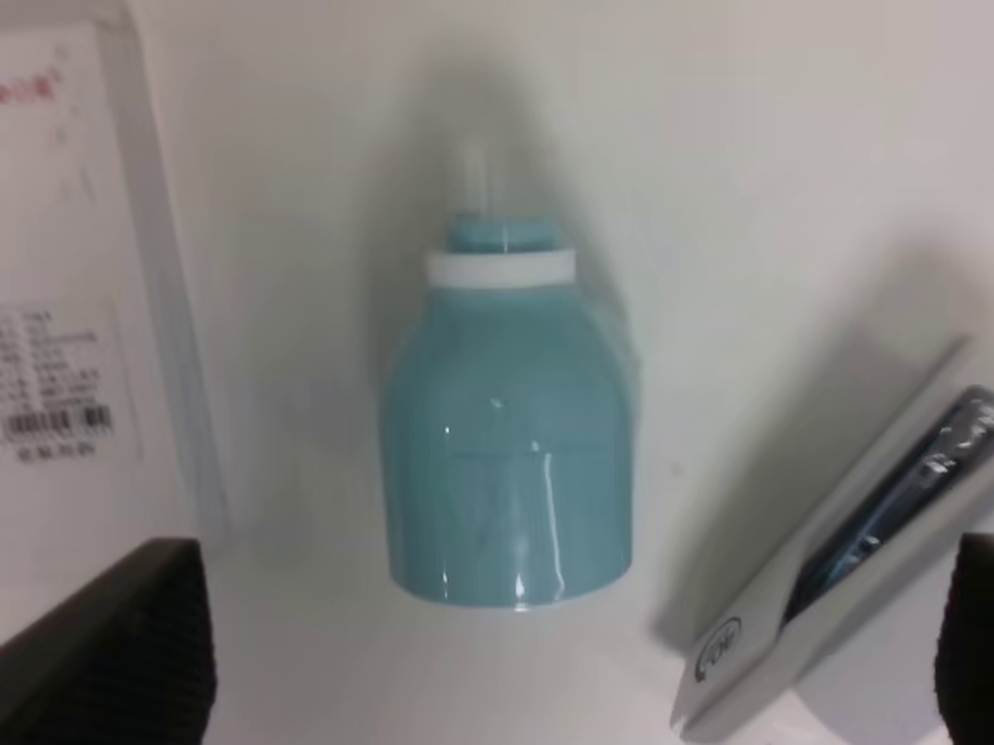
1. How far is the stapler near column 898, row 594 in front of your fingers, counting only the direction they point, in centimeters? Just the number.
10.3
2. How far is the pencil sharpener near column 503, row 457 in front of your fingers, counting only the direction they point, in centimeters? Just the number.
9.5
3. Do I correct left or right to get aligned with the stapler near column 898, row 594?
right
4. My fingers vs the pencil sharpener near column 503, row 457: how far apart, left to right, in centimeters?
left by 1.4
